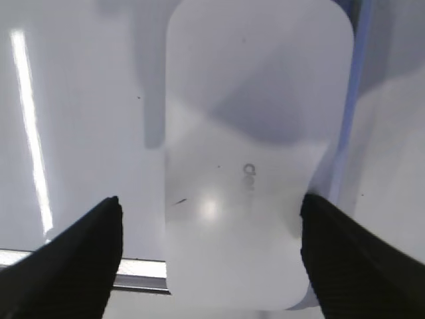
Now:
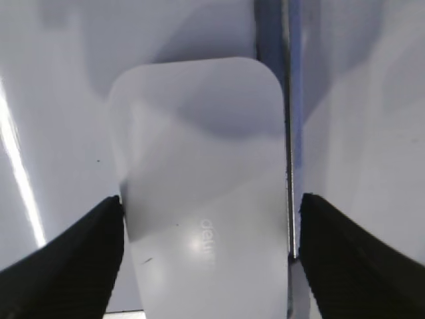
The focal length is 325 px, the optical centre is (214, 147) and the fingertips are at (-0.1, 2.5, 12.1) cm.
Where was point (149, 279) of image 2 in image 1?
[177, 222]
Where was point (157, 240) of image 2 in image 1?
[193, 182]
